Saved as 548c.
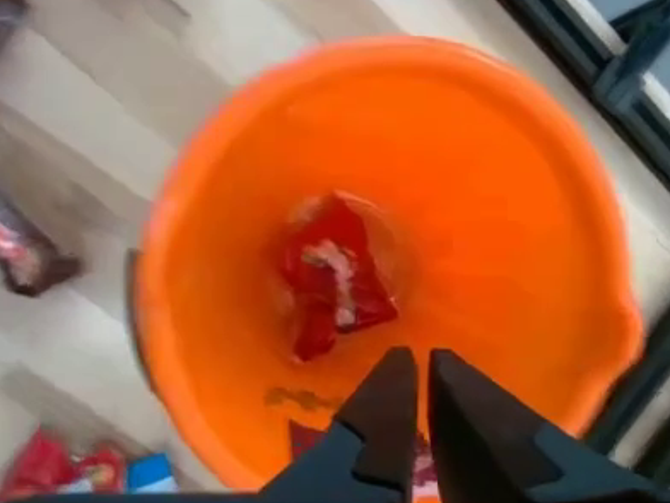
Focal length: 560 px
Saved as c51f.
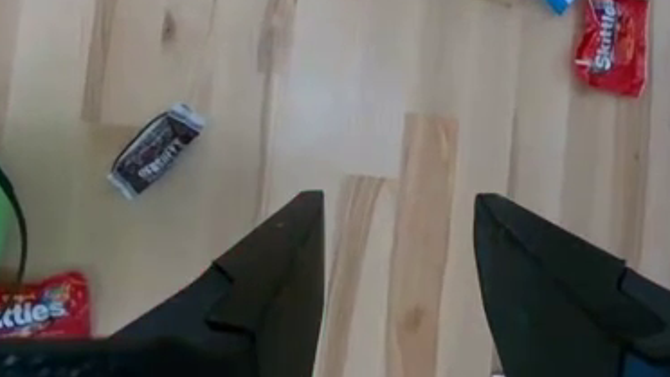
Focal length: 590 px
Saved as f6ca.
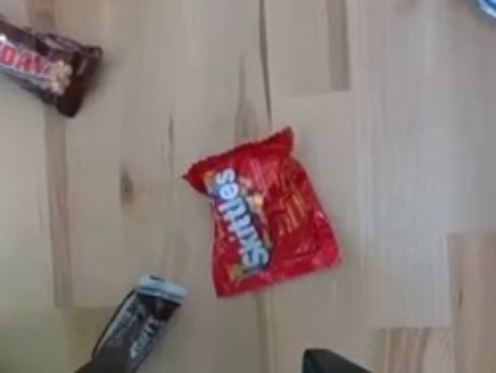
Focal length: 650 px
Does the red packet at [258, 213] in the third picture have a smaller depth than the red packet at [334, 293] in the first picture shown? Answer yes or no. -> no
